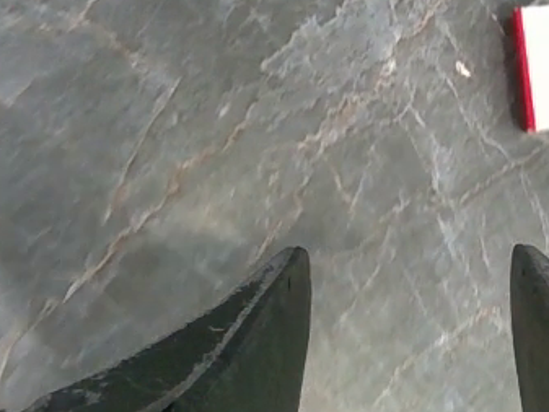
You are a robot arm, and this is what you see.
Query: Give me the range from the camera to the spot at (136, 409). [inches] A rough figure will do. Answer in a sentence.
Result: The distance from the camera to the spot at (136, 409) is 3 in.
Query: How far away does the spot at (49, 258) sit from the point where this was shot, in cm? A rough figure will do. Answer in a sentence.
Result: Looking through the camera, the spot at (49, 258) is about 16 cm away.
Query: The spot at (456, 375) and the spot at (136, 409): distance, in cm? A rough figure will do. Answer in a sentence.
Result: The Euclidean distance from the spot at (456, 375) to the spot at (136, 409) measures 14 cm.
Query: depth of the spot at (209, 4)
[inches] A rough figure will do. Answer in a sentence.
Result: The depth of the spot at (209, 4) is 7 in.
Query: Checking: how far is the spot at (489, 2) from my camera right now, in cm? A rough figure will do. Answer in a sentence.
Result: The distance between the lens and the spot at (489, 2) is 20 cm.
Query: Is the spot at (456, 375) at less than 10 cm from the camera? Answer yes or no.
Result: no
